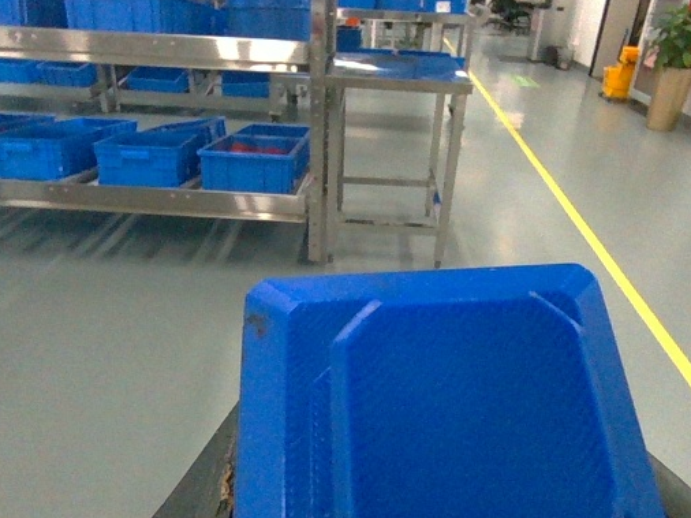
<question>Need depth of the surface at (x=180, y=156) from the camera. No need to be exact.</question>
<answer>2.2 m</answer>
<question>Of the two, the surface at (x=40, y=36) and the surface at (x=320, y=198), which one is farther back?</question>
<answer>The surface at (x=320, y=198)</answer>
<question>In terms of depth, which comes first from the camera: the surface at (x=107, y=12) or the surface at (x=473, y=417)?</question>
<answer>The surface at (x=473, y=417)</answer>
